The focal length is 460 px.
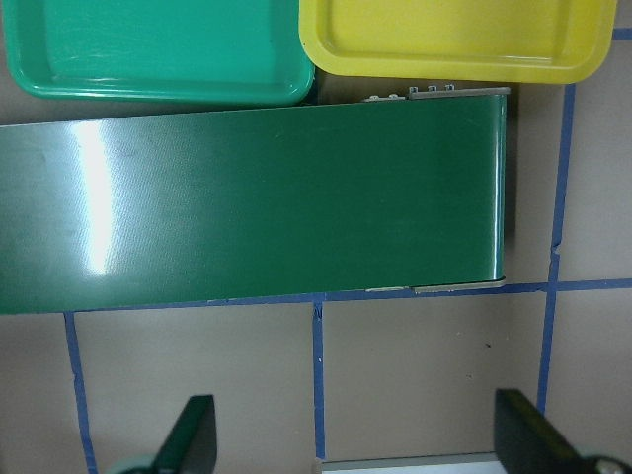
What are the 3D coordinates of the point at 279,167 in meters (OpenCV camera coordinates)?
(-0.030, -0.054, 0.357)

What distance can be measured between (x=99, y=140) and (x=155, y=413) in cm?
28.7

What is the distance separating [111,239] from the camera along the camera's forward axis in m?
0.36

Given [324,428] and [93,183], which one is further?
[324,428]

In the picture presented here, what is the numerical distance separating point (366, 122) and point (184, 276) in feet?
0.62

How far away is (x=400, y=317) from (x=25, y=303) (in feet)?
1.10

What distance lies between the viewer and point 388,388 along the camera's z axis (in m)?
0.48

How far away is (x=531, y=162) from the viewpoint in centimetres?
43.2

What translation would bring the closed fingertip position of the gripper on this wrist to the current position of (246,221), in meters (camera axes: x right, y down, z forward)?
(-0.069, -0.070, 0.205)

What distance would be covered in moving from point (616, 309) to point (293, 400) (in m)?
0.35

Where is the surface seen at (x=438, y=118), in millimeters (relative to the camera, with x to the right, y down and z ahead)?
(93, -92, 353)

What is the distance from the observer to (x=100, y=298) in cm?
37.3

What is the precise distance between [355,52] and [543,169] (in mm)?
207

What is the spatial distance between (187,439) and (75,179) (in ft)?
0.98

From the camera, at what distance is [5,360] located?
0.46 m

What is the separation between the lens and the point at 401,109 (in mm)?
351

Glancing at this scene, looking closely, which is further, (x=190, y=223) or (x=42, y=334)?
(x=42, y=334)

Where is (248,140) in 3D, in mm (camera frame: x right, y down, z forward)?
(-54, -74, 353)

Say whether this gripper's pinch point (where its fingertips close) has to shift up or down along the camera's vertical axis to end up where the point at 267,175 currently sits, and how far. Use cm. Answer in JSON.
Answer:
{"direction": "up", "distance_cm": 10.6}

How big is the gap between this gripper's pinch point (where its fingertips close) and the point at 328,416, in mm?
352

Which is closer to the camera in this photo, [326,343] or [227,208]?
[227,208]

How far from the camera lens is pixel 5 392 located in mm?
466

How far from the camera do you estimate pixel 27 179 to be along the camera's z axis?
0.35 m

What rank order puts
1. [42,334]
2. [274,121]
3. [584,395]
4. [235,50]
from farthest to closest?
[584,395] → [42,334] → [235,50] → [274,121]

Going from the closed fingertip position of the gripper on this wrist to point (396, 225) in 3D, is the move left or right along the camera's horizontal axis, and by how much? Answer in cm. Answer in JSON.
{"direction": "right", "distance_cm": 5.1}

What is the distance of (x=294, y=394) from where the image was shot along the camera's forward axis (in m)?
0.48

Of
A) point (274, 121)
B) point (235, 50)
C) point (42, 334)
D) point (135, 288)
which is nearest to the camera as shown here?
point (274, 121)
